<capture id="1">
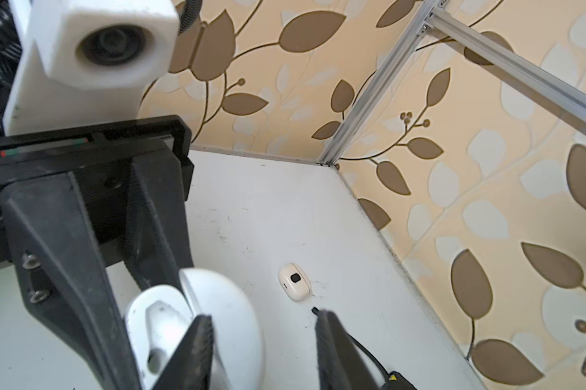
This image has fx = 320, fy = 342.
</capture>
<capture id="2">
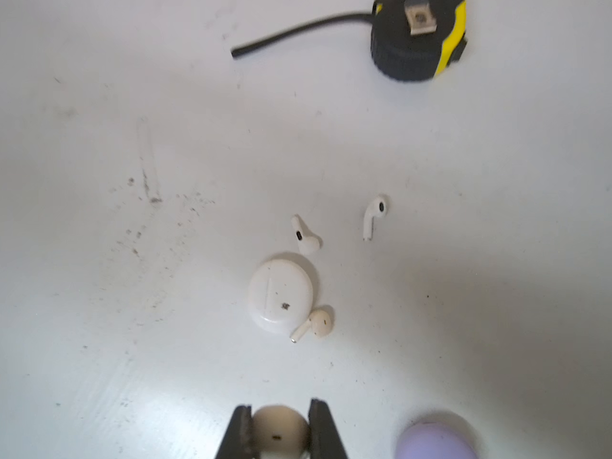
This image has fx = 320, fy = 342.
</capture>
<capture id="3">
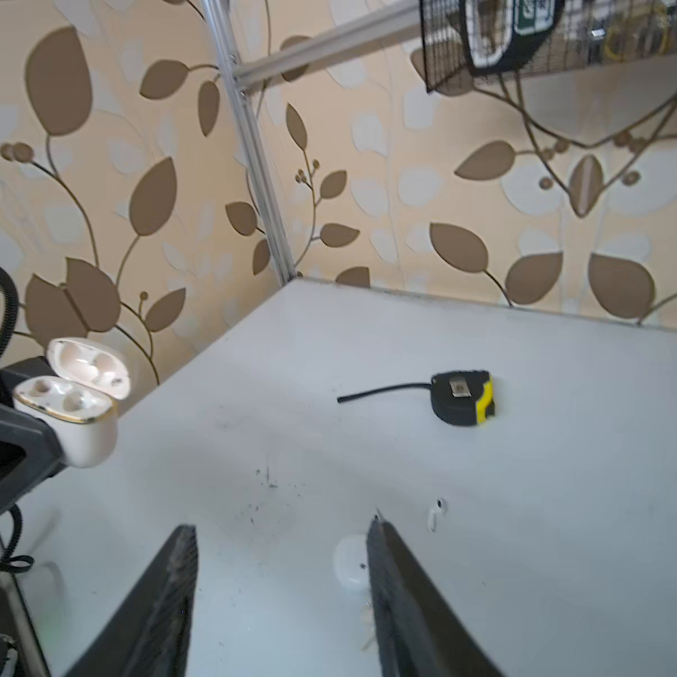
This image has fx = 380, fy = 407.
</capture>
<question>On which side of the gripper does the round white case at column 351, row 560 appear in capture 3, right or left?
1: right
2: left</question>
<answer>1: right</answer>
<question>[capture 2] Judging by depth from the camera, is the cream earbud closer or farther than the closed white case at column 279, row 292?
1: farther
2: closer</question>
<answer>2: closer</answer>
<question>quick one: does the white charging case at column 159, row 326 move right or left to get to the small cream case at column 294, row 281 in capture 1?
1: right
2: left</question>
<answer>1: right</answer>
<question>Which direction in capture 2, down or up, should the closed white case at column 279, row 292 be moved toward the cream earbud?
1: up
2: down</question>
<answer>2: down</answer>
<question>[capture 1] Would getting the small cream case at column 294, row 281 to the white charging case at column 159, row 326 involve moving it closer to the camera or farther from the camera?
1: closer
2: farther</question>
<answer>1: closer</answer>
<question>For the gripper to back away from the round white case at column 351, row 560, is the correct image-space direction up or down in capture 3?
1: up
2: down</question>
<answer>1: up</answer>
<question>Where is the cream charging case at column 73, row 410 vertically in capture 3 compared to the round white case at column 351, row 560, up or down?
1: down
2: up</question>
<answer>2: up</answer>
